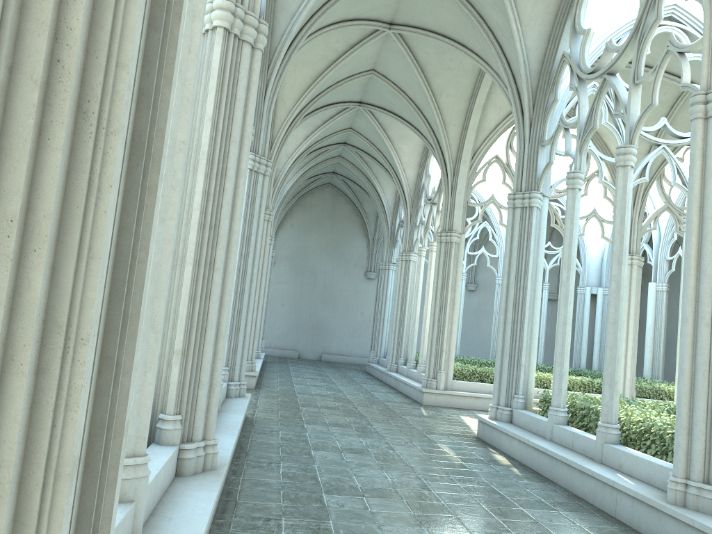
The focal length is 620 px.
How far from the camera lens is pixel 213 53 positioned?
4854mm

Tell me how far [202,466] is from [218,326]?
1.09 m

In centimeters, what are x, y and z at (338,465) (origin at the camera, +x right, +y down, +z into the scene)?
(-20, 228, 707)

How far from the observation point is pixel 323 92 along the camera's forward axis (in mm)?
14698

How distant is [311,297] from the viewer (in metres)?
26.9

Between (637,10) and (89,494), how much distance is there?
1204 cm

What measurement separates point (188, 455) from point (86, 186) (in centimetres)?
385

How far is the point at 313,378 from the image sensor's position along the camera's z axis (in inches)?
700

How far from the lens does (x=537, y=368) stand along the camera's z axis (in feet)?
73.8

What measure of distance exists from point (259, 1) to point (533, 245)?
6.22 m

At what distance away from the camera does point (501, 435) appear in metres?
9.21

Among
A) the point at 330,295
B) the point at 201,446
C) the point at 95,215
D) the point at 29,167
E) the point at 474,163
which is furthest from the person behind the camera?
the point at 330,295

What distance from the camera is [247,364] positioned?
45.1 ft

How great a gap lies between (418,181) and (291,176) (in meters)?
5.18

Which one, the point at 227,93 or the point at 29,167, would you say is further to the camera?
the point at 227,93

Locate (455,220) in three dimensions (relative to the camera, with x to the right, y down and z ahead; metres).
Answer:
(2.35, -1.10, 14.63)

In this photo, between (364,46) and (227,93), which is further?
(364,46)

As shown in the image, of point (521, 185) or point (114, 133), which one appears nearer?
point (114, 133)

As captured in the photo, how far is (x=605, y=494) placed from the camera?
6284 mm

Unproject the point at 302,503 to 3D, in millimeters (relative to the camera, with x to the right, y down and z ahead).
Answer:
(-477, 2089, 5457)

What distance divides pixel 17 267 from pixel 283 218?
26117 mm

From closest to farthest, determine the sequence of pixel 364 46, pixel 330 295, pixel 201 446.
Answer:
pixel 201 446 → pixel 364 46 → pixel 330 295

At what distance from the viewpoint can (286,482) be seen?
239 inches
